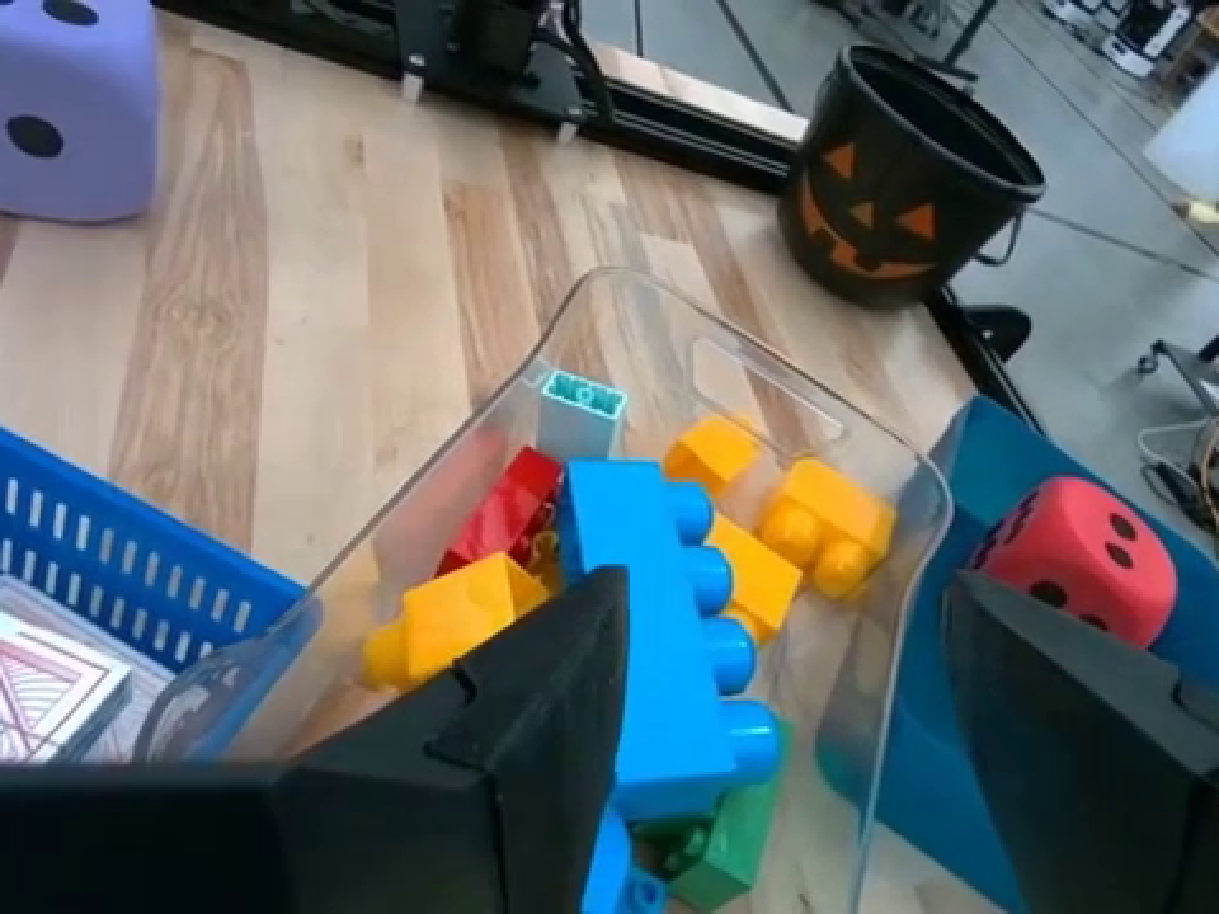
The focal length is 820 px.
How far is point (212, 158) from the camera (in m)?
0.417
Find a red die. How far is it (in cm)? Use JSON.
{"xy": [1075, 549], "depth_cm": 39.9}
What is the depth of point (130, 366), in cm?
31.9
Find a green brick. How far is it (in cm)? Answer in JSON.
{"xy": [714, 867], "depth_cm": 26.3}
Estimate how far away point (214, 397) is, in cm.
32.7
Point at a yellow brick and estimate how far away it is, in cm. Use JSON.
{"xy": [714, 453], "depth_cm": 40.2}
